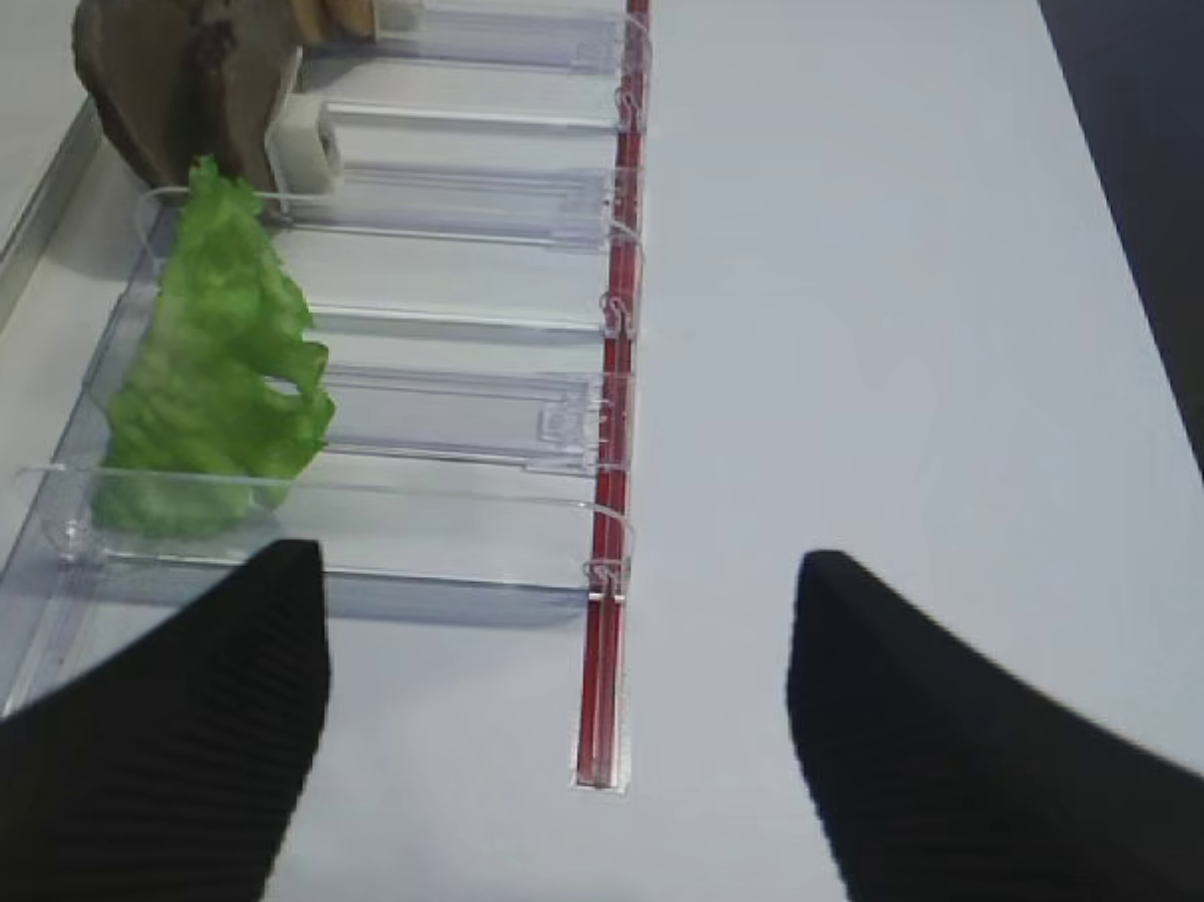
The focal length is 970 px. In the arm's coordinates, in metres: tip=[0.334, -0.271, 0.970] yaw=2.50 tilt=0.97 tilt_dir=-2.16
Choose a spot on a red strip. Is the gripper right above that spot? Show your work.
Red strip: pixel (615, 445)
Spot straight below the gripper: (615, 842)
Gap right in the picture ≈ 0.003 m
Gap up in the picture ≈ 0.127 m
Picture right, in the arm's axes = (cos(yaw), sin(yaw)) = (cos(2.50), sin(2.50)) = (-0.801, 0.598)
Picture up, in the arm's axes = (-sin(yaw), cos(yaw)) = (-0.598, -0.801)
Move = gap right · picture right + gap up · picture up = 0.003 · (-0.801, 0.598) + 0.127 · (-0.598, -0.801) = (-0.078, -0.100) m
Target = tip + move = (0.334, -0.271) + (-0.078, -0.100) = (0.256, -0.371) m
Length of the move = √((-0.078)² + (-0.100)²) = 0.127 m
Lined up (within 0.02 m)? 0.127 ≥ 0.02, so no
